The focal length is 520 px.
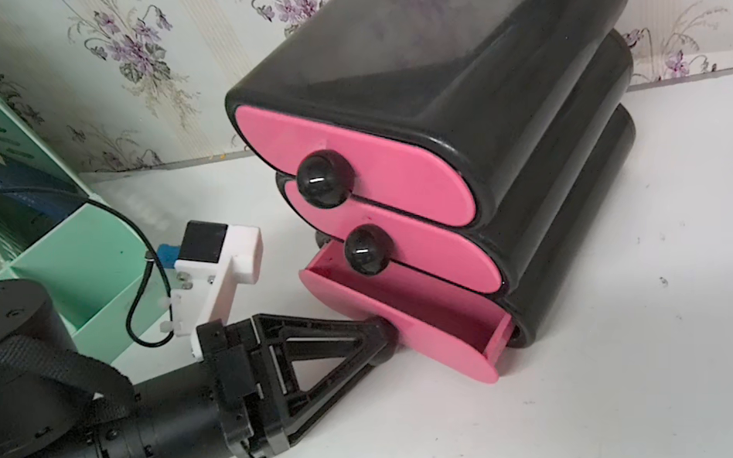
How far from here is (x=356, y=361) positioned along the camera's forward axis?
355mm

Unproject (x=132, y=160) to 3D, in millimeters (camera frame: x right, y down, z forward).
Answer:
(-289, -82, 754)

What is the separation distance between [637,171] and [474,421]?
23.7 cm

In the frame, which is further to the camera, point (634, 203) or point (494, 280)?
point (634, 203)

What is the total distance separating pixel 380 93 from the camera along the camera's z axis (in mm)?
272

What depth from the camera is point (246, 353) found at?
31.3 centimetres

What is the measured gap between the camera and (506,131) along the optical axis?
253mm

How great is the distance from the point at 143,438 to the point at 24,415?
52mm

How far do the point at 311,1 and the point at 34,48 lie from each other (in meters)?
0.331

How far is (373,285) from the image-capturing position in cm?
39.9

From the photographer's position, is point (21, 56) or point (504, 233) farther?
point (21, 56)

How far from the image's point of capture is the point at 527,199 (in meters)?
0.290

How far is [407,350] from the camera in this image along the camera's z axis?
390 mm

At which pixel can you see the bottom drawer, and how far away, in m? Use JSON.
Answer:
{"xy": [413, 329], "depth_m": 0.365}

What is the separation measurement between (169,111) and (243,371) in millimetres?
456

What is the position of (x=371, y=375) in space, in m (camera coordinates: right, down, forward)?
(0.008, 0.101, 0.390)

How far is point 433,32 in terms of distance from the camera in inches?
11.49
